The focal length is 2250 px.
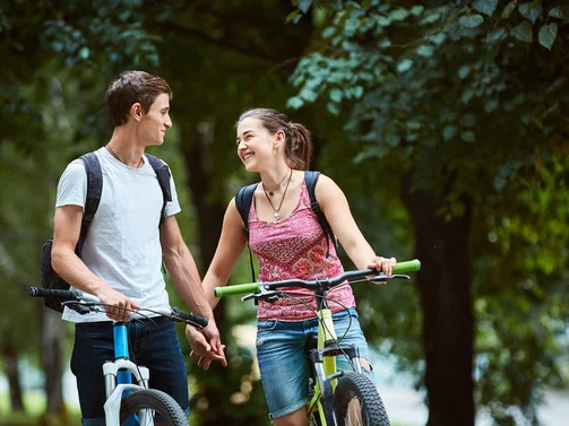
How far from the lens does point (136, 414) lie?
822cm

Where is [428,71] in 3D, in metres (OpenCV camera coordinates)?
(0.97, -0.96, 15.27)

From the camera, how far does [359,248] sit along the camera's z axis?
9002 mm

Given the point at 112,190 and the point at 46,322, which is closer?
the point at 112,190

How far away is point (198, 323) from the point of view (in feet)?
28.2

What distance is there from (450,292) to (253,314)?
7.85m

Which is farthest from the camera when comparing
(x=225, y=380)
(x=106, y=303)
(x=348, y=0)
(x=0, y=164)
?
(x=0, y=164)

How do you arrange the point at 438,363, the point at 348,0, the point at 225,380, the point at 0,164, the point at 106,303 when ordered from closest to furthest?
the point at 106,303, the point at 348,0, the point at 438,363, the point at 225,380, the point at 0,164

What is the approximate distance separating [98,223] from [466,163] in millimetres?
7289

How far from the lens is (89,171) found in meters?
8.60

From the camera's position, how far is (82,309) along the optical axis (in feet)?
27.0

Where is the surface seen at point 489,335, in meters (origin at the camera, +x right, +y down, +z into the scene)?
(2.66, 1.59, 29.31)

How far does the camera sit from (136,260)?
870 centimetres

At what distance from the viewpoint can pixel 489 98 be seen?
46.7 ft

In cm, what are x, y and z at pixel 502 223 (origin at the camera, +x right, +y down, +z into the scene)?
(224, 10, 2311)

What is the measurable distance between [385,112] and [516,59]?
1.51 meters

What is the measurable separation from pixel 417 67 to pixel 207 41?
648 centimetres

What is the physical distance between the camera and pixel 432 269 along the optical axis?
69.3ft

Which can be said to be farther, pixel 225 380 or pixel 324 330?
pixel 225 380

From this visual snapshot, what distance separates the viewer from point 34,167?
4153 cm

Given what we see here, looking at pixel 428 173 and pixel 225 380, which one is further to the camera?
pixel 225 380

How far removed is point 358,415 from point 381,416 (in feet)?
0.85

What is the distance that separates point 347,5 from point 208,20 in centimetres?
816
